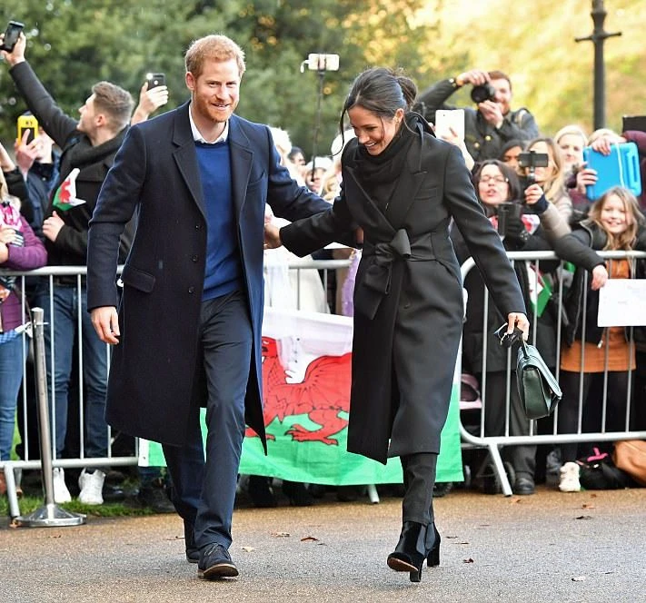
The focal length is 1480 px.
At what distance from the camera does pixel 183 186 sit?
6.08 meters

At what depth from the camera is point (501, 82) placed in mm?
10453

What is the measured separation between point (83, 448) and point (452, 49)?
31.3 m

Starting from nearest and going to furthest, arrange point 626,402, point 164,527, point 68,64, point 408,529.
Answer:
point 408,529
point 164,527
point 626,402
point 68,64

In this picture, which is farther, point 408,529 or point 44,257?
point 44,257

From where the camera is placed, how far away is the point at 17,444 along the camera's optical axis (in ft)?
30.2

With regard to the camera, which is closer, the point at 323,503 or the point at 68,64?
the point at 323,503

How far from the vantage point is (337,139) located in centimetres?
870

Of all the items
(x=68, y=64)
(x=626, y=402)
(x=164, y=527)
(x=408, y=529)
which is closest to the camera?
(x=408, y=529)

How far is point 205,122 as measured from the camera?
6.13 m

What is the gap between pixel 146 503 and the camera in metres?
8.20

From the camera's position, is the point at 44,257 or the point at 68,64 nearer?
the point at 44,257

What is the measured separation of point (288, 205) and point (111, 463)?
7.84 ft

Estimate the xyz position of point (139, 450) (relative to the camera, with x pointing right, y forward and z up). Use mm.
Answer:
(-1014, 8172, -826)

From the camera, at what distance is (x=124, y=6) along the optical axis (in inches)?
1192

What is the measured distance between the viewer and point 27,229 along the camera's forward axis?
26.8 feet

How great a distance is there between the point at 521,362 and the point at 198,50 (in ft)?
5.98

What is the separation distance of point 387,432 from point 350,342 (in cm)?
212

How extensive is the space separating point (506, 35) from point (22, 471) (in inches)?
1278

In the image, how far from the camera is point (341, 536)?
7.29 meters

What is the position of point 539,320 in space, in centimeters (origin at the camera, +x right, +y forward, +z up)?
(129, 885, -11)

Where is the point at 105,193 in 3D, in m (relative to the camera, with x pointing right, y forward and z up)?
(-0.91, 6.18, 0.45)

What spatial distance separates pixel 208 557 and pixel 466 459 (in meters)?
3.40
